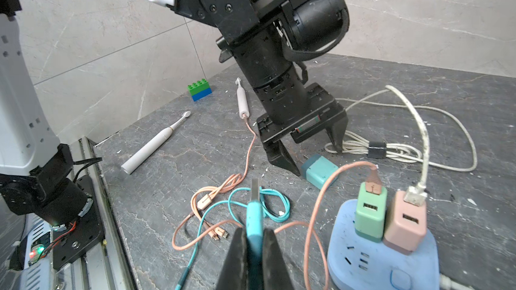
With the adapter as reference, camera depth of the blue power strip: closer.
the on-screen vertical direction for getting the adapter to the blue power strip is down
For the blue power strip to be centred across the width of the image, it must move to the left.
